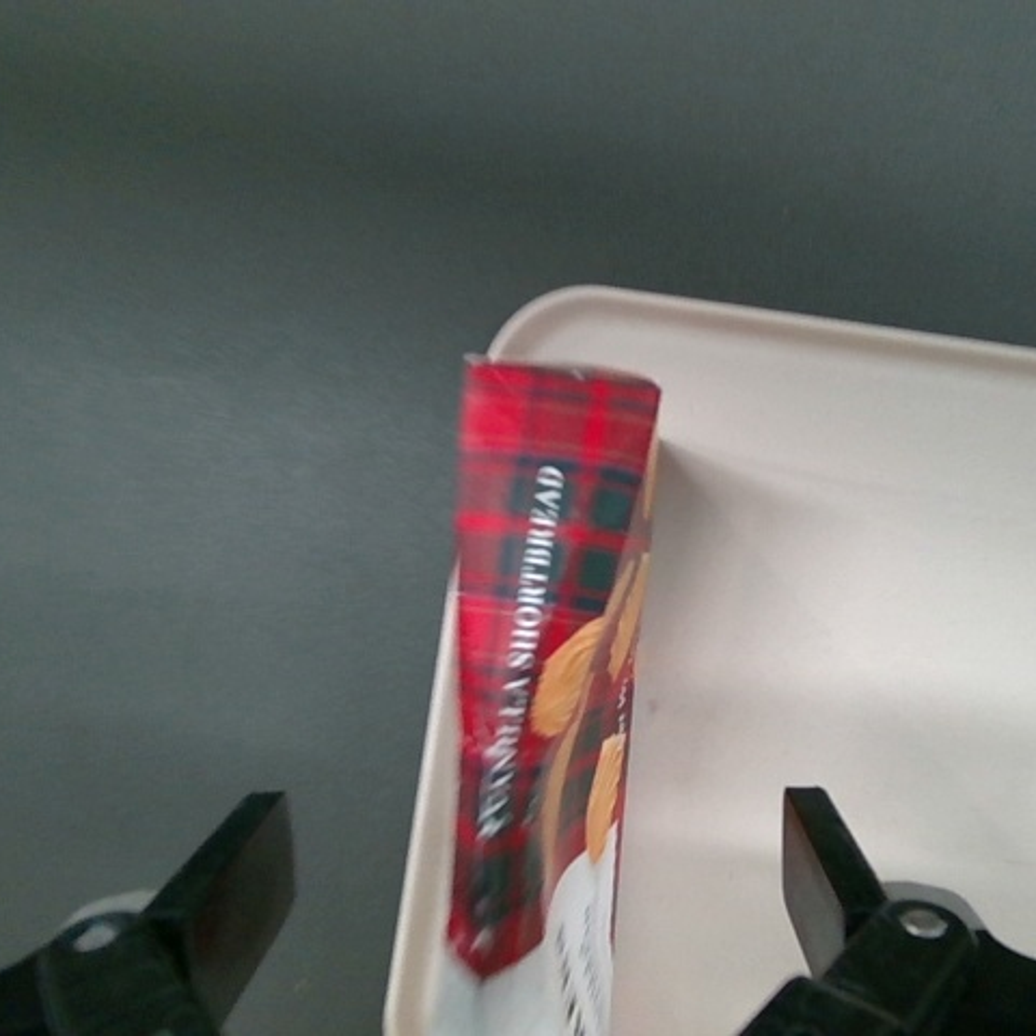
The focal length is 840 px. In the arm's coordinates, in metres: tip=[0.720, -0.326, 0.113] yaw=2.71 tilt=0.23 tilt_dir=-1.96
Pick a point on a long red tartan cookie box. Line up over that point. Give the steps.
Long red tartan cookie box: pixel (544, 691)
Spot straight below the gripper: (531, 797)
Offset right in the picture ≈ 0.002 m
Offset up in the picture ≈ 0.021 m
Picture right, in the arm's axes = (cos(yaw), sin(yaw)) = (cos(2.71), sin(2.71)) = (-0.908, 0.418)
Picture up, in the arm's axes = (-sin(yaw), cos(yaw)) = (-0.418, -0.908)
Move = offset right × picture right + offset up × picture up = 0.002 × (-0.908, 0.418) + 0.021 × (-0.418, -0.908) = (-0.011, -0.018) m
New position = tip + move = (0.720, -0.326) + (-0.011, -0.018) = (0.709, -0.344) m
Length of the move = √((-0.011)² + (-0.018)²) = 0.021 m
Lined up before the move (within 0.02 m)? 0.021 ≥ 0.02, so no
